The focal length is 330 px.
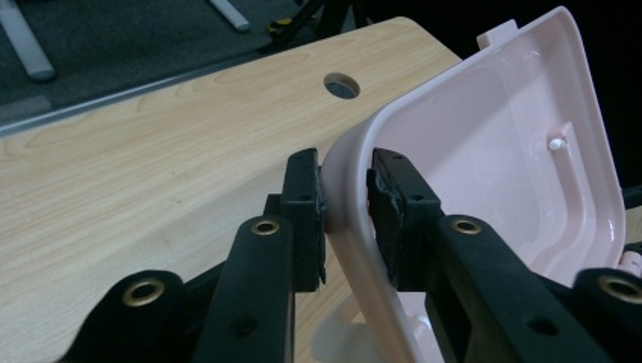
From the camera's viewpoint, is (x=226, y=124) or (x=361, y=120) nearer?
(x=226, y=124)

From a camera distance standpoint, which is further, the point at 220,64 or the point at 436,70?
the point at 220,64

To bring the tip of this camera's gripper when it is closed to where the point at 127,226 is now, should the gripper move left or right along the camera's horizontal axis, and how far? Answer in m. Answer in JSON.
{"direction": "left", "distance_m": 0.160}

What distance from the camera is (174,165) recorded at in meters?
0.302

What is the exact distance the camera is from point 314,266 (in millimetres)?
86

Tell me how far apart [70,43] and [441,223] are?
1.583 metres

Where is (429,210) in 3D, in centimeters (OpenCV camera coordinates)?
(2.7, 0.7, 8.1)

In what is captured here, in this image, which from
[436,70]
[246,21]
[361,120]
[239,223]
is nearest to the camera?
[239,223]

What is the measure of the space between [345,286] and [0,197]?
0.279 m

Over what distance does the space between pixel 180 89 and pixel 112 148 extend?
0.322ft

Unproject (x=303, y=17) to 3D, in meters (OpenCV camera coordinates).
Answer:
(-0.072, -0.677, 1.346)

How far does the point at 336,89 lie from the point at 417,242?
36.4cm

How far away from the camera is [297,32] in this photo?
1.400 meters

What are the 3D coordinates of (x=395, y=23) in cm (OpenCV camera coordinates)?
(12.7, -26.9, 55.5)

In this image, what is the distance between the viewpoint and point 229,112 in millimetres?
354

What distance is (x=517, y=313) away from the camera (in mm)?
52

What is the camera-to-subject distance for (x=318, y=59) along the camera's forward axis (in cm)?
44.5

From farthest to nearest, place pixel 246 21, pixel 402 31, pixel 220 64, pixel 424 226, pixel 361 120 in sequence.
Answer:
pixel 246 21
pixel 220 64
pixel 402 31
pixel 361 120
pixel 424 226

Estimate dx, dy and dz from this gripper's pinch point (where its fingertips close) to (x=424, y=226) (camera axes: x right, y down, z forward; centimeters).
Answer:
(2.1, 1.6, -2.5)

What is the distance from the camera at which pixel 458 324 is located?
7.0 cm

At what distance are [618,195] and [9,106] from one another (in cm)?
145.8

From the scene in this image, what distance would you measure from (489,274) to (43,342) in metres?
0.271

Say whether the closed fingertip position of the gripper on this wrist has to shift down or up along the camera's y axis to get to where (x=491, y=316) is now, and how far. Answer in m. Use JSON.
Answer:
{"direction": "down", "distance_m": 0.026}

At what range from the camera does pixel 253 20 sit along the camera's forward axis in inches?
62.05

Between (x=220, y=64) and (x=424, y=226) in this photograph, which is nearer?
(x=424, y=226)

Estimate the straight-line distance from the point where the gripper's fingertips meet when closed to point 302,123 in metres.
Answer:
0.273

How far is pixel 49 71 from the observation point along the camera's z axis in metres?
1.088
